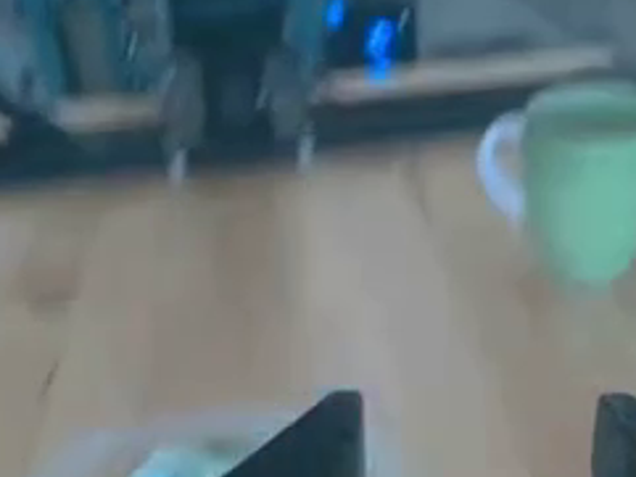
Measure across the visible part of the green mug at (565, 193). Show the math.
True span ≈ 11.6 cm
Edge pixels: (550, 269), (588, 83)
Span in the image = √((588 − 550)² + (269 − 83)²) = 190 px
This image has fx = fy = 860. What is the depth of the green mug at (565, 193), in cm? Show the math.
Depth = focal length × true span ÷ span in the image = 860 × 11.6 ÷ 190 = 52.5 cm
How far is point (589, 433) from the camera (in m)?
0.420
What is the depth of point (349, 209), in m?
0.640
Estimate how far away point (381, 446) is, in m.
0.420
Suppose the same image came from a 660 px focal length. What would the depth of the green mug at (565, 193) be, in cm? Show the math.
Depth = focal length × true span ÷ span in the image = 660 × 11.6 ÷ 190 = 40.3 cm
